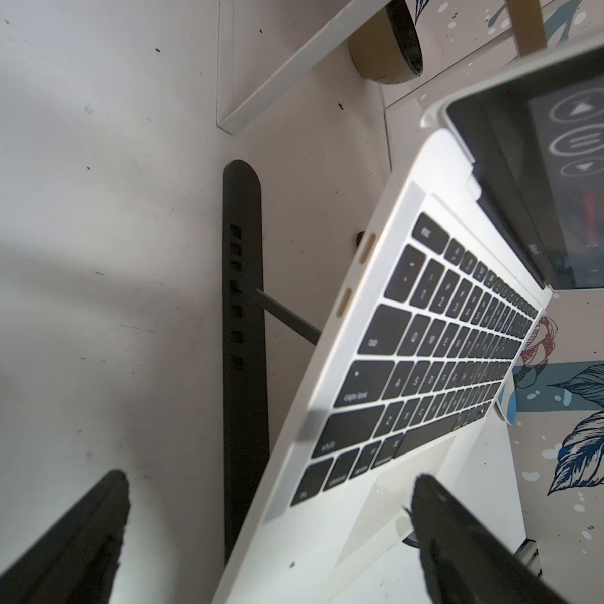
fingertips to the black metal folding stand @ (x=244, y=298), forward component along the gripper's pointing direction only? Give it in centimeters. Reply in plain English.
The along-axis distance from the fingertips to the black metal folding stand @ (x=244, y=298) works out to 11 centimeters.
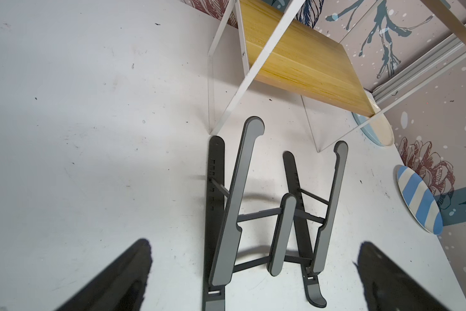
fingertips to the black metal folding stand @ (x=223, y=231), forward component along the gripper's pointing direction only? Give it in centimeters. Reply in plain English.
The along-axis distance from the fingertips to the black metal folding stand @ (x=223, y=231) works out to 12 centimeters.
